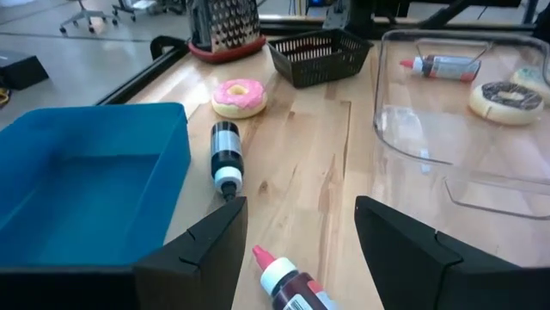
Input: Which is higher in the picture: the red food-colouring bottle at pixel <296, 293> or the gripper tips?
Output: The gripper tips
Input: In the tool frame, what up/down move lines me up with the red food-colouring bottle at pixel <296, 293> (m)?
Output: Down by 0.09 m
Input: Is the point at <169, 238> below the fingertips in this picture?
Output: Yes
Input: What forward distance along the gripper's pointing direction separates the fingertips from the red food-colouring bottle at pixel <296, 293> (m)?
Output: Approx. 0.05 m
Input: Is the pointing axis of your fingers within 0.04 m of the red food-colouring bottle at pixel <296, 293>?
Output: No
